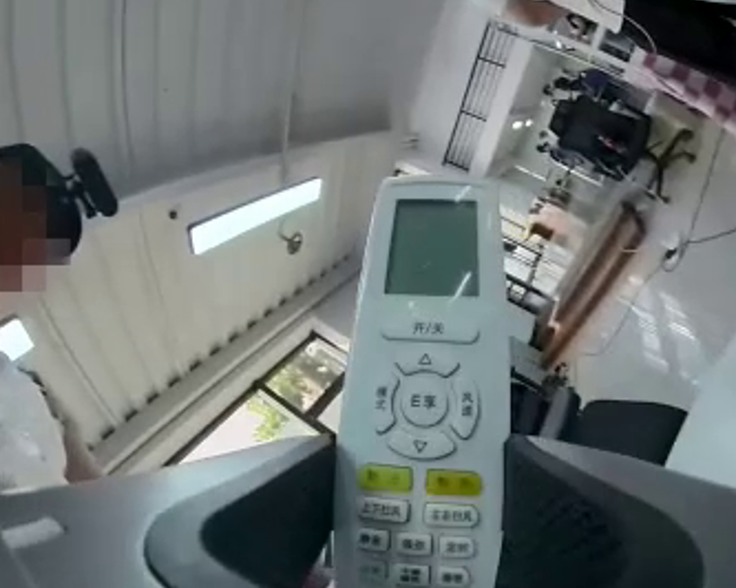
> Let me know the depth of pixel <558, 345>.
That's 3.08 meters.
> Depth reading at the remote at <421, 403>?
It's about 0.09 meters away.
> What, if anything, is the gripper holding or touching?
The gripper is holding a white remote control.
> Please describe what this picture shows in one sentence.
A gripper holds a white remote control with Chinese labels in a bright indoor room, which appears tilted and contains a black office chair, a window and a lit ceiling panel, with a partly visible person at the left edge.
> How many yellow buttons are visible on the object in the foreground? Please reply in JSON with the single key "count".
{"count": 2}
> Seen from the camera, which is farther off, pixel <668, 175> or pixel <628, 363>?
It's pixel <668, 175>.
